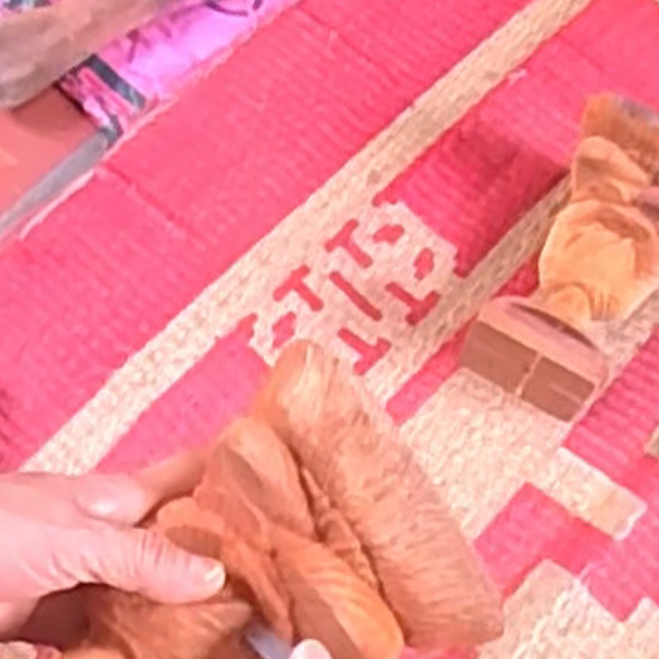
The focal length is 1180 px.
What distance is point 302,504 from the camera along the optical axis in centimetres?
41.4

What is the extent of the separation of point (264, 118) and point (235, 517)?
0.44 meters

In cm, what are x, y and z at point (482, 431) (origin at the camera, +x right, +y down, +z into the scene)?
(9.2, 6.1, 73.3)

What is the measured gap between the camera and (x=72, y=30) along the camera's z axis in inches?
30.69

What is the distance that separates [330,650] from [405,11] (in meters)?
0.55

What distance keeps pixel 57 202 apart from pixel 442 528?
44.5 cm

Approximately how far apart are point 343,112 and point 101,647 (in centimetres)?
48.9

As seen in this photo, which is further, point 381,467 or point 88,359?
point 88,359

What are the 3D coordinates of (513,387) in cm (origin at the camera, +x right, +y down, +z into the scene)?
(11.1, 3.5, 73.7)

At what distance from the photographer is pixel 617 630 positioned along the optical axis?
2.273 ft

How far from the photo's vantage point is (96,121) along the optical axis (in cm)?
79.1

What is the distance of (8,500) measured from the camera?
1.298ft

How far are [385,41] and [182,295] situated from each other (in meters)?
0.24

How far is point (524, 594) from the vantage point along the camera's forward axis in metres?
0.69

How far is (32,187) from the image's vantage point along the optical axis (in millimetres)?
771

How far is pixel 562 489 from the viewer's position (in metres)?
0.72

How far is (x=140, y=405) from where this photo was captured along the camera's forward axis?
72.4 cm

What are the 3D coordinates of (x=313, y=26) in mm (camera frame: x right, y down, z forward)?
(-12, -212, 823)

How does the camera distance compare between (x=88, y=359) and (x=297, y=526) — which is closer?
(x=297, y=526)

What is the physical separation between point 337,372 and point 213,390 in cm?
33.5
